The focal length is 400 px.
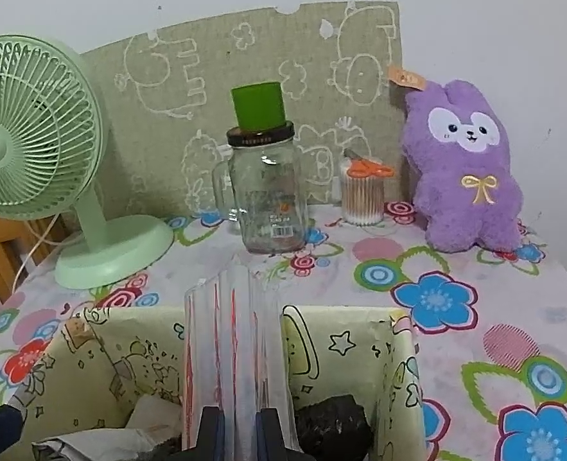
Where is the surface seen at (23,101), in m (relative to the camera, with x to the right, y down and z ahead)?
(-0.232, -0.136, 0.300)

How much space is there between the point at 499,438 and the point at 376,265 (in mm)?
224

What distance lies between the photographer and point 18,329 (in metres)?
0.38

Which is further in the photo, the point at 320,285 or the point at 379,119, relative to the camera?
the point at 379,119

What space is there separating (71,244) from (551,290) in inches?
23.83

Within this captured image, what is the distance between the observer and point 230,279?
0.17 metres

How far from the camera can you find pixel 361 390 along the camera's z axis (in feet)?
0.67

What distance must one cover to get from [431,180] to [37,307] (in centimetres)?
48.9

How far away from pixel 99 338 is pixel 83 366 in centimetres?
2.1

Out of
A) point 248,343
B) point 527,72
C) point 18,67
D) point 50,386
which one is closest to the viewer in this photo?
point 248,343

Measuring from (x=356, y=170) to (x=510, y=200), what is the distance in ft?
0.59

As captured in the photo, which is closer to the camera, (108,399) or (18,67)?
(108,399)

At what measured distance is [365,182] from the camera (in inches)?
18.28

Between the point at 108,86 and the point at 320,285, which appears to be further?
the point at 108,86

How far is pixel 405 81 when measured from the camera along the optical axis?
462 millimetres

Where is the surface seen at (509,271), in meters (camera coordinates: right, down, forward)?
(0.244, 0.030, 0.376)

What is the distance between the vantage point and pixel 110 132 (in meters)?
0.54

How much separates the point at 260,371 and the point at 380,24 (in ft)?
1.54

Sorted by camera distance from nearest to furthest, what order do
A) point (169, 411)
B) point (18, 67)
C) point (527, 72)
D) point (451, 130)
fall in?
point (169, 411) → point (18, 67) → point (451, 130) → point (527, 72)

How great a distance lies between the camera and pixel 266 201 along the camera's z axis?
0.42 m

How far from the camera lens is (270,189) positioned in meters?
0.42

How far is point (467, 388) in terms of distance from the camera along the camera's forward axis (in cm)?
24.8

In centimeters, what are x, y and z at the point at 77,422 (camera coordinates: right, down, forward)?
(-12.0, 10.8, 18.8)
